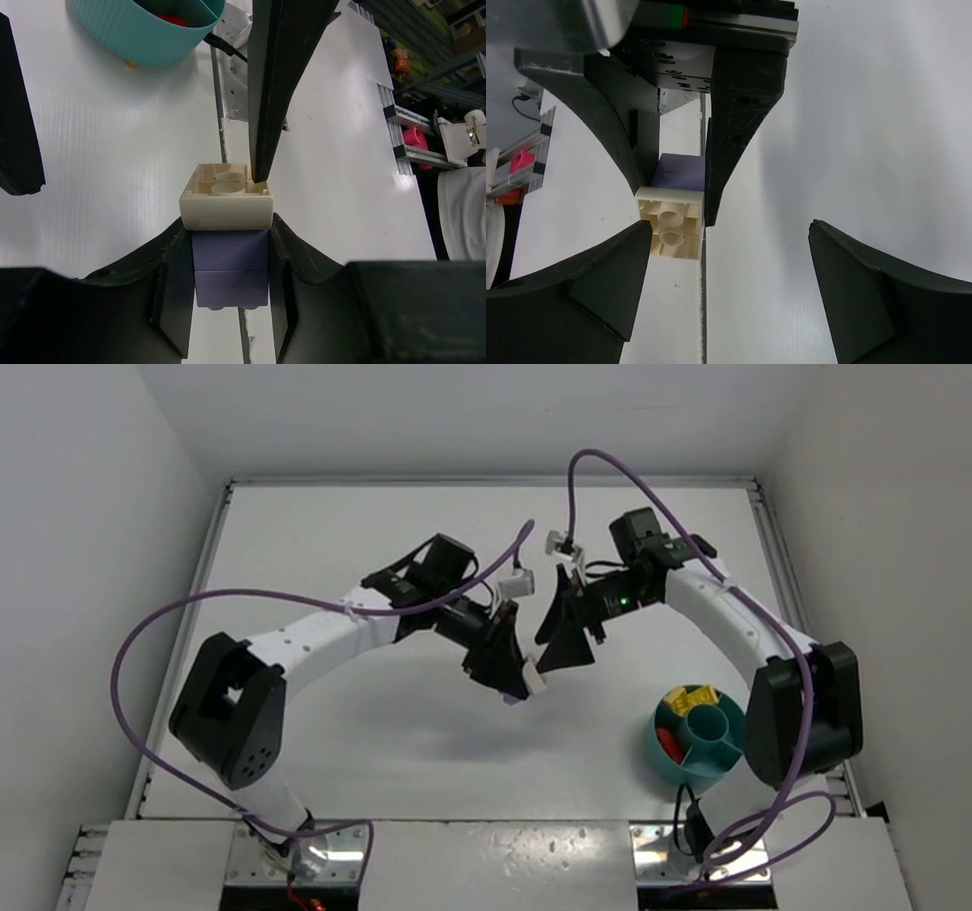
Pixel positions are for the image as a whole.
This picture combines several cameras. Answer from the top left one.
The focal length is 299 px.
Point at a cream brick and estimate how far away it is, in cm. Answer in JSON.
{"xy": [226, 199], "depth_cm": 10.3}
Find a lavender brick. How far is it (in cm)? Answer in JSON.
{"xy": [230, 262], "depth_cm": 12.5}
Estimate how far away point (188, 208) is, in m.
0.103
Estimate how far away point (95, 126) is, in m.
0.302
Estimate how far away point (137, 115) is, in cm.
33.4
